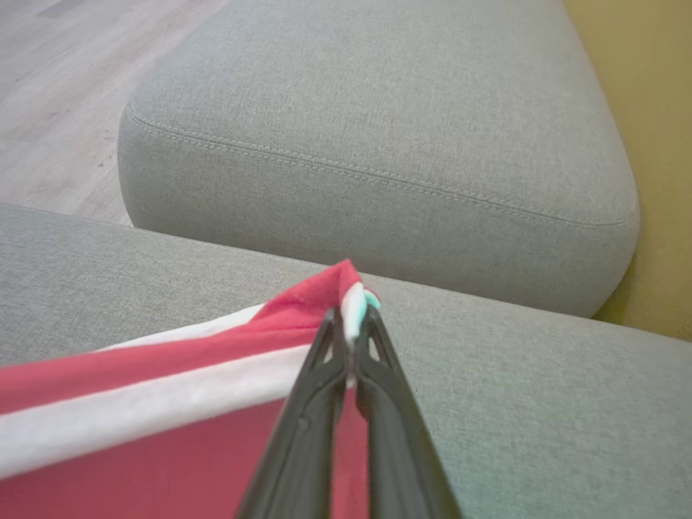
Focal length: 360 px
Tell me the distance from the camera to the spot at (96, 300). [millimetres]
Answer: 185 mm.
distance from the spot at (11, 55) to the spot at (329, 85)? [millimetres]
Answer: 1343 mm.
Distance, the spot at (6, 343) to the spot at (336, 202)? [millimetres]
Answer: 257 mm.
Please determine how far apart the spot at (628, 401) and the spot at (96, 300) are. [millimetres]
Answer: 285 mm.
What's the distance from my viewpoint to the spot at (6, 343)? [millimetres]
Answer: 167 mm.
